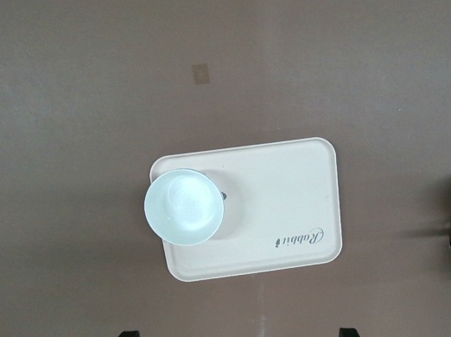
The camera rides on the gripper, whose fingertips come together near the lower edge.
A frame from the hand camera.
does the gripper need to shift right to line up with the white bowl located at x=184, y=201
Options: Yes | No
No
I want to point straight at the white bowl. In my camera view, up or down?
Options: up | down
up
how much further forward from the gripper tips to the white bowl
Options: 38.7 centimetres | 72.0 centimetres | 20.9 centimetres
38.7 centimetres
